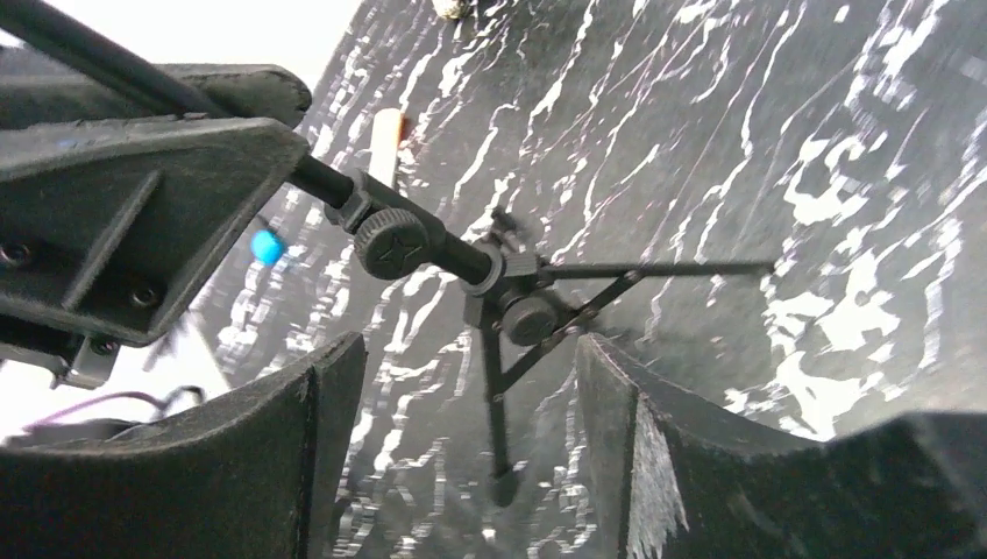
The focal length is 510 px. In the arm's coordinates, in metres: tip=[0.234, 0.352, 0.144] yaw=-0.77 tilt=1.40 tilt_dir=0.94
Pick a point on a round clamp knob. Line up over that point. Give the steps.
Round clamp knob: pixel (392, 247)
Going straight down, the gripper lands at: (648, 416)
Offset right in the picture ~ -0.009 m
Offset up in the picture ~ 0.027 m
Picture right, in the arm's axes = (cos(yaw), sin(yaw)) = (cos(-0.77), sin(-0.77)) = (0.718, -0.696)
Picture up, in the arm's axes = (-sin(yaw), cos(yaw)) = (0.696, 0.718)
Move = offset right * picture right + offset up * picture up = -0.009 * (0.718, -0.696) + 0.027 * (0.696, 0.718) = (0.012, 0.026) m
Target = tip + move = (0.234, 0.352) + (0.012, 0.026) = (0.246, 0.378) m
Length of the move = sqrt(0.012**2 + 0.026**2) = 0.029 m
Lined up before the move (within 0.02 m)? 0.029 >= 0.02, so no
